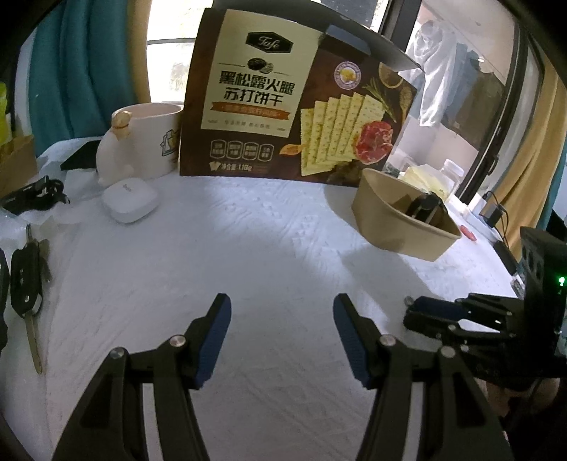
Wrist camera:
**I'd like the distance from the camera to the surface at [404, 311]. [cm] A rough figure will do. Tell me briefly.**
18 centimeters from the camera.

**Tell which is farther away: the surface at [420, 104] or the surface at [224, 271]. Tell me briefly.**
Looks like the surface at [420, 104].

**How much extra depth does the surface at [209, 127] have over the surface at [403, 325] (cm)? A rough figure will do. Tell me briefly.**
5 centimeters behind.

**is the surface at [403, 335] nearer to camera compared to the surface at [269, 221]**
Yes.

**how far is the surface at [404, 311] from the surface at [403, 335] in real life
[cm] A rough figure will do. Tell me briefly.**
Straight line: 3 centimeters.

